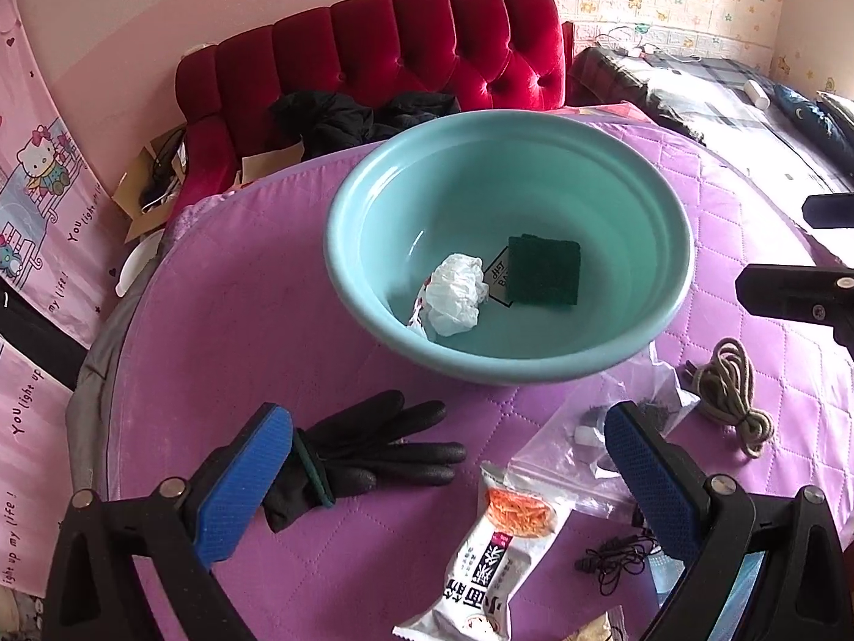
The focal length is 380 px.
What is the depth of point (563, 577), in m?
0.194
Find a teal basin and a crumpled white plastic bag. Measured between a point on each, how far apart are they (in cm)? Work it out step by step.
Teal basin: at (665, 216), depth ≈ 24.9 cm
Crumpled white plastic bag: at (455, 294), depth ≈ 27.2 cm
Difference in the image plane ≈ 17.3 cm
Depth difference = 27.2 − 24.9 = 2.3 cm
Straight-line distance = √(difference in the image plane² + depth difference²) = √(17.3² + 2.3²) = 17.5 cm
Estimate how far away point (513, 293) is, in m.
0.315
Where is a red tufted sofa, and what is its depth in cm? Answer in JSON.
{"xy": [403, 39], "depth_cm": 91.5}
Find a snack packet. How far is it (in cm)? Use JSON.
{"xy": [501, 537], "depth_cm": 19.8}
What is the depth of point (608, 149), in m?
0.297
